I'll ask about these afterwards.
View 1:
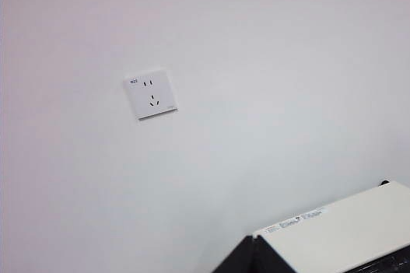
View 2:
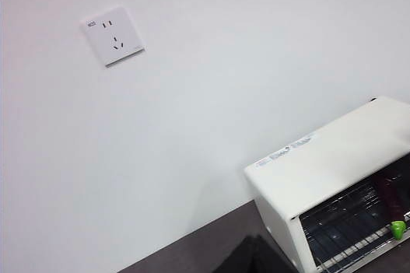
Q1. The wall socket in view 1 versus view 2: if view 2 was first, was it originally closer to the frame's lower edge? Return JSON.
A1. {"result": "no"}

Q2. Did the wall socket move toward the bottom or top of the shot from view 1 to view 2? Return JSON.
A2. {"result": "top"}

